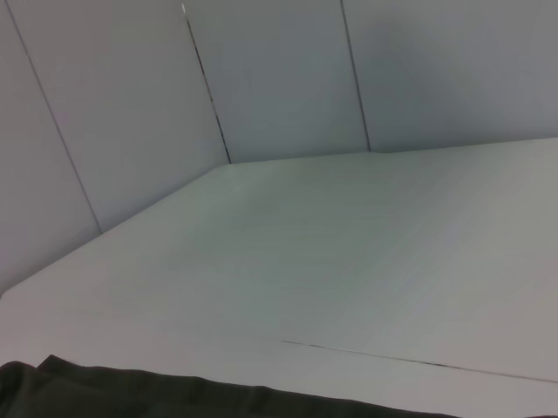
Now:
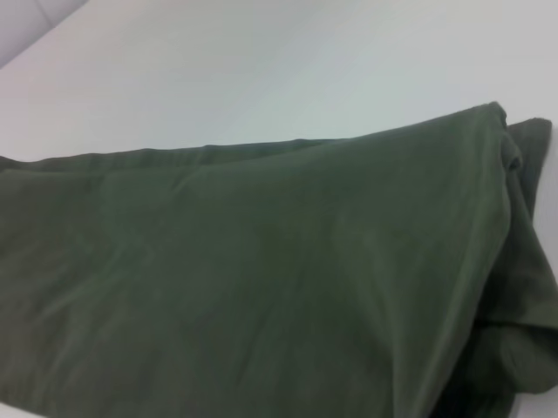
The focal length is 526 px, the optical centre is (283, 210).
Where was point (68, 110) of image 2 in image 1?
[96, 343]
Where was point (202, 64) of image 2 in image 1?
[244, 315]
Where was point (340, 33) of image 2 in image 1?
[392, 312]
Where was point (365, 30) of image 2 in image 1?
[420, 316]
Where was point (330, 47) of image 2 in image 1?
[382, 328]
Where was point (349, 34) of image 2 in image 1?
[402, 316]
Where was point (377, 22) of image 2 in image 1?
[432, 307]
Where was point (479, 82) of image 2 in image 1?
out of view
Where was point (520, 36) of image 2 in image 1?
out of view
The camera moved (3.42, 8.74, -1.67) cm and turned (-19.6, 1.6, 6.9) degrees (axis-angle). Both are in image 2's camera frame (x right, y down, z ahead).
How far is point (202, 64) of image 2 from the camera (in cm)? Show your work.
Match in image 1: (244, 315)
Lens distortion: small
With the camera's turn undone = (244, 315) rotated by (19.6, -1.6, -6.9) degrees = (232, 138)
Disparity in y = 138 - 64 = 74 px
Pixels from centre = 138 - 210 = -72 px
Depth = (focal length * move down - pixels from centre * move ahead) / disparity = (526 * 8.74 - (-72) * (-1.67)) / 74 = (4597.24 - 120.24) / 74 = 4477 / 74 = 60.5 cm
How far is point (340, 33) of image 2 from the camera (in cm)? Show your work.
Match in image 1: (392, 312)
Lens distortion: small
With the camera's turn undone = (392, 312) rotated by (19.6, -1.6, -6.9) degrees = (377, 118)
Disparity in y = 118 - 33 = 85 px
Pixels from centre = 118 - 210 = -92 px
Depth = (focal length * move down - pixels from centre * move ahead) / disparity = (526 * 8.74 - (-92) * (-1.67)) / 85 = (4597.24 - 153.64) / 85 = 4443.6 / 85 = 52.3 cm
